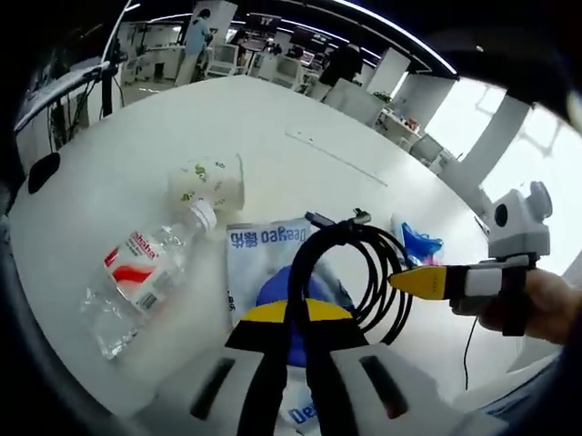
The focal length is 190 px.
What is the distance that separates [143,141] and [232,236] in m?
0.272

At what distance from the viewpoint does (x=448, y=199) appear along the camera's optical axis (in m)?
0.738

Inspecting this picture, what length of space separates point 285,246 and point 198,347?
13.9 cm

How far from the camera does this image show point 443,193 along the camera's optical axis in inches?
29.26

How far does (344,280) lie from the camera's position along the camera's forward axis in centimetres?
22.4

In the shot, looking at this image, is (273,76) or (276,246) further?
(273,76)

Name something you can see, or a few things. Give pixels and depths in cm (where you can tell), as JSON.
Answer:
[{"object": "coiled black cable", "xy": [355, 263]}, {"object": "blue packet", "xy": [416, 244], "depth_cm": 30.1}, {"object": "crushed clear bottle", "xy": [145, 271]}, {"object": "tipped paper cup", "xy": [209, 182], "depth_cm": 17.3}]

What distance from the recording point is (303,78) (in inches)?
89.10

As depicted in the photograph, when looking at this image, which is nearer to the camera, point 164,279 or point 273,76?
point 164,279

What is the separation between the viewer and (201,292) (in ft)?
0.506

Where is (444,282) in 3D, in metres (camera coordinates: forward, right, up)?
(0.106, 0.110, -0.050)

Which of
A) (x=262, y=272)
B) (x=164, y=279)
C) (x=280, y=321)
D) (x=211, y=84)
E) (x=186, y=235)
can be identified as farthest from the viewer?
(x=211, y=84)

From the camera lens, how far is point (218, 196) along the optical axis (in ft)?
0.587

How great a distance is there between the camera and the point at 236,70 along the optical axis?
6.961ft

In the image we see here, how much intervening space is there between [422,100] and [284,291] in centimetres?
551.2

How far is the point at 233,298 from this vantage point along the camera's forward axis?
0.156m

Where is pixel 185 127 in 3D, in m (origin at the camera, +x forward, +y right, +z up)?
(0.313, -0.230, 0.180)

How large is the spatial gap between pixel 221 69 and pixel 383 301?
3.098m
